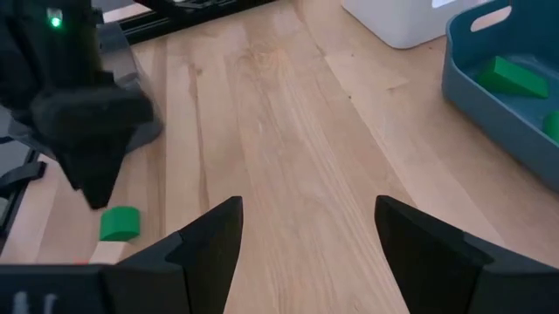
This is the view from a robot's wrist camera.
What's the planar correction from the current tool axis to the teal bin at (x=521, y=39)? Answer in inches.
right: 9.9 inches and up: 2.7 inches
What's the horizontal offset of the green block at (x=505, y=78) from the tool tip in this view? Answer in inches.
right: 8.7 inches
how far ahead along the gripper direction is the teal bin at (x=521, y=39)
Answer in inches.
approximately 9.4 inches
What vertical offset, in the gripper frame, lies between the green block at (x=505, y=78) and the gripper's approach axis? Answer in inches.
up: 1.2 inches
